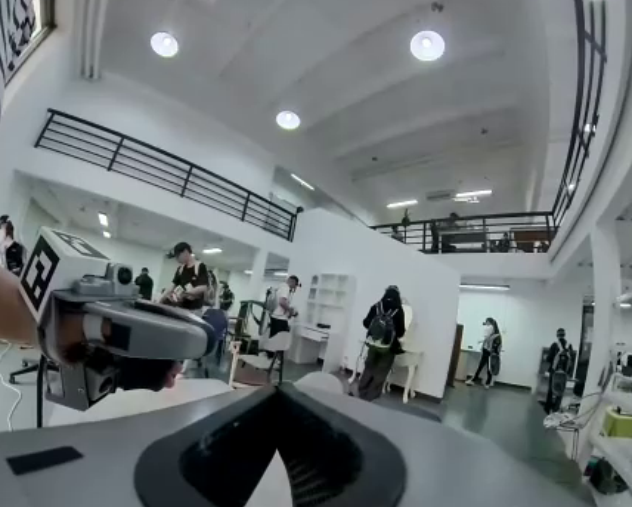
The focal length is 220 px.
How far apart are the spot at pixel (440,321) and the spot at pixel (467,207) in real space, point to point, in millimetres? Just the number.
5001
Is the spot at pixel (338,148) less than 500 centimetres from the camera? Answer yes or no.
no
